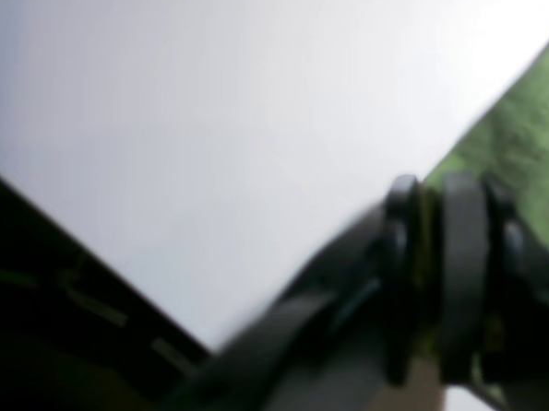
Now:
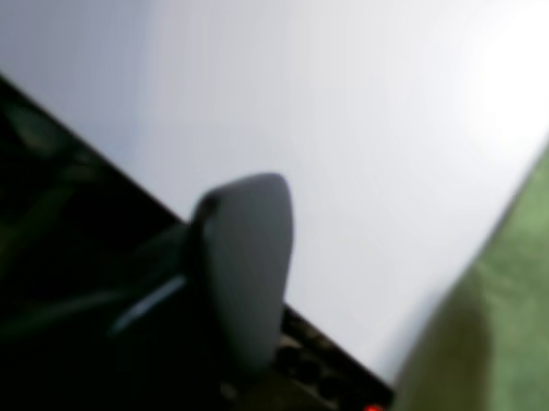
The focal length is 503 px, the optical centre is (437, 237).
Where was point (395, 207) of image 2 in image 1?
hidden
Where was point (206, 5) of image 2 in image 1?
out of view
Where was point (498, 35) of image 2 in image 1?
[529, 2]
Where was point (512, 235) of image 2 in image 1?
hidden
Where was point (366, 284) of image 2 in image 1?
hidden
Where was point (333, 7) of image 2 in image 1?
out of view
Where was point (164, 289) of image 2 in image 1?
on the gripper
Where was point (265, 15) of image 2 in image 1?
out of view
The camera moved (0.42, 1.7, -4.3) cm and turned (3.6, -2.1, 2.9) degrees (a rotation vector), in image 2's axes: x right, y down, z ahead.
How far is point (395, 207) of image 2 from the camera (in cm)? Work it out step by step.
Match in image 1: hidden, so can't triangulate
Estimated depth ≈ 16.1 cm
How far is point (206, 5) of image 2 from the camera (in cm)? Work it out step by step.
Match in image 1: out of view, so can't triangulate
Estimated depth ≈ 15.9 cm
